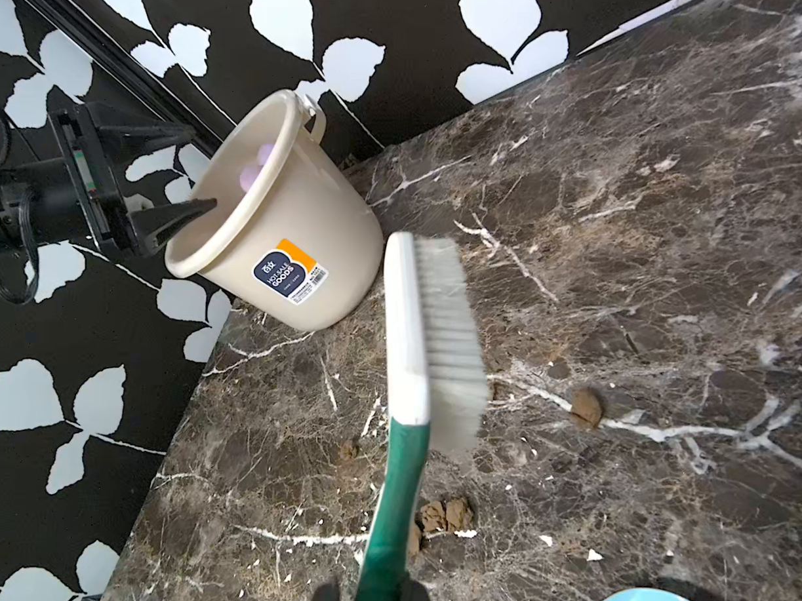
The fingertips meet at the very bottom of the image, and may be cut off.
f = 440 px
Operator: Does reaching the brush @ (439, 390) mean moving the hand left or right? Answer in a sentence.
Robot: Measured against the claw, the brush @ (439, 390) lies right.
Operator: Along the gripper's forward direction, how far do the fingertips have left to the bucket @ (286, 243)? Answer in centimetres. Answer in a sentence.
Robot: The fingertips would draw level with the bucket @ (286, 243) after a forward move of 36.6 centimetres.
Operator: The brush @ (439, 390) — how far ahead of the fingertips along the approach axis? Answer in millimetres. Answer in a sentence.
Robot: Along the tool axis, the brush @ (439, 390) sits beyond the tool tip by 40 millimetres.
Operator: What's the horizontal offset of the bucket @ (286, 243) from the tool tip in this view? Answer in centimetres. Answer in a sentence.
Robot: Taken left-right from the claw, the bucket @ (286, 243) is located 8.1 centimetres left.
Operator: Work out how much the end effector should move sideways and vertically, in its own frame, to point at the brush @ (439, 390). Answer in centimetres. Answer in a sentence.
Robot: In the tool frame, pointing the fingers straight at the brush @ (439, 390) calls for a shift of 1.9 centimetres right and 2.5 centimetres up.
